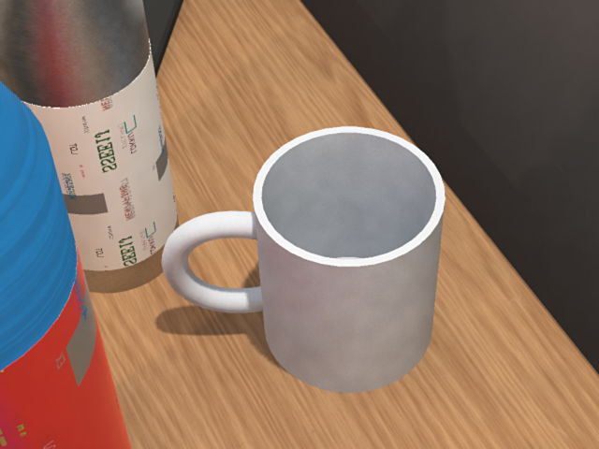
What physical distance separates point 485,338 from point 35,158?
0.247 m

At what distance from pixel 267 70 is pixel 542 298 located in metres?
0.190

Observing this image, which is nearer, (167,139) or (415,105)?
(167,139)

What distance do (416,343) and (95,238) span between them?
0.437 ft

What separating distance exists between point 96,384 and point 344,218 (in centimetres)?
17.2

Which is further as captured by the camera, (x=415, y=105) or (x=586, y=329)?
(x=415, y=105)

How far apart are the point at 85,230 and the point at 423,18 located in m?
0.256

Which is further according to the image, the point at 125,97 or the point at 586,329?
the point at 586,329

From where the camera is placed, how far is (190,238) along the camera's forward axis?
415 mm

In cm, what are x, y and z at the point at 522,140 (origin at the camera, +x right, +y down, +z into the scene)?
(11.1, -4.2, 56.4)

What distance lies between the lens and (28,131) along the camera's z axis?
264 millimetres

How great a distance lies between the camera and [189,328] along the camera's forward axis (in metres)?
0.466

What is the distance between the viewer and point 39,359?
282 millimetres

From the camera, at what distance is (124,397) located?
0.445 metres

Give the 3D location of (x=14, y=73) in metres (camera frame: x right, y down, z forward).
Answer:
(-0.099, -0.052, 0.394)

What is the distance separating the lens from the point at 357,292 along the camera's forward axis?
15.58 inches

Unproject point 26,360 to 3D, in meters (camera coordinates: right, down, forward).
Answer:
(-0.067, 0.033, 0.277)

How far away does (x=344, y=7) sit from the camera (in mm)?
719

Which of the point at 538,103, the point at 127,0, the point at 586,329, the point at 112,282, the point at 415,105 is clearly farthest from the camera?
the point at 415,105

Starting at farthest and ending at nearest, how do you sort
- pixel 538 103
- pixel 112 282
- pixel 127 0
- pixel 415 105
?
pixel 415 105, pixel 538 103, pixel 112 282, pixel 127 0

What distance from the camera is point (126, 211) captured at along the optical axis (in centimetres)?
44.7

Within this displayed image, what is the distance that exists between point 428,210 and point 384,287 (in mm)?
45

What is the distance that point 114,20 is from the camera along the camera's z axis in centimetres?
39.1
